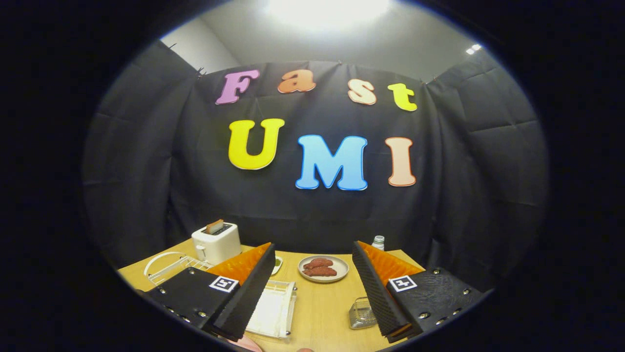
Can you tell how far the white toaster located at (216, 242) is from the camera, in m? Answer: It's 0.429m away.
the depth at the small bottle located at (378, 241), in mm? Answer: I'd estimate 496mm.
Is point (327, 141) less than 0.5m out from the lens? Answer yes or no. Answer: No
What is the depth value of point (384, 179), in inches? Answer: Point (384, 179) sits about 30.6in away.
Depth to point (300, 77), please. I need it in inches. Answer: Point (300, 77) sits about 31.1in away.
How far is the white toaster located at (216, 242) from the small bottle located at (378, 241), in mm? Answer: That's roughly 561mm.
